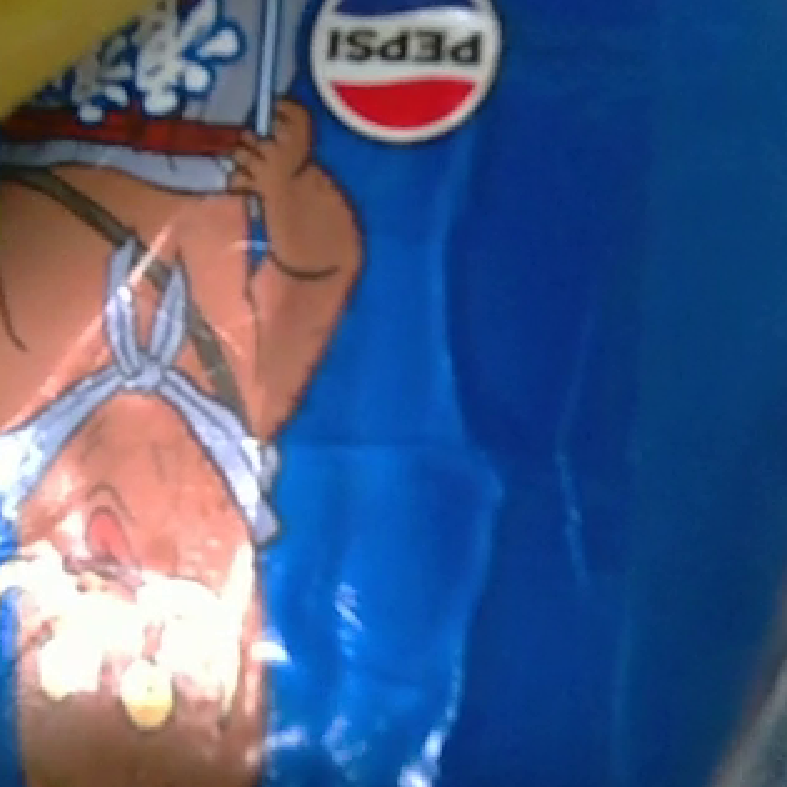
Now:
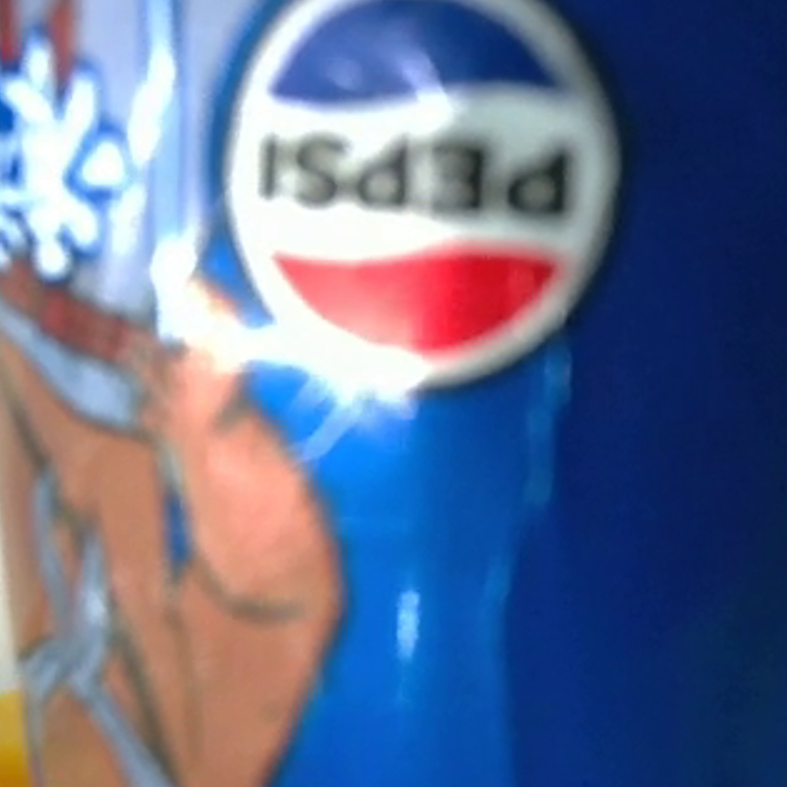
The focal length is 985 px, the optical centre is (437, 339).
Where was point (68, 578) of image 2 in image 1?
moved
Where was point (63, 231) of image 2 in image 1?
moved
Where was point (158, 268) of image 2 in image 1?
moved
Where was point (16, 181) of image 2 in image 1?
moved
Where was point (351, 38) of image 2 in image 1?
moved
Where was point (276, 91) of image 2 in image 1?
moved
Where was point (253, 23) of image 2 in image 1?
moved
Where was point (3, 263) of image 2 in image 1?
moved
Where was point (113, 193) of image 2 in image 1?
moved
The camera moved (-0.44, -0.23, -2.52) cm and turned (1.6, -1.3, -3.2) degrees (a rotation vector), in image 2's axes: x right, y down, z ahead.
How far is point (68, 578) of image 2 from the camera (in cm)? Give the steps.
Match in image 1: it moved, so can't triangulate
Depth ≈ 5.3 cm
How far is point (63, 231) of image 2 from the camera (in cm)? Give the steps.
Match in image 1: it moved, so can't triangulate
Depth ≈ 5.0 cm
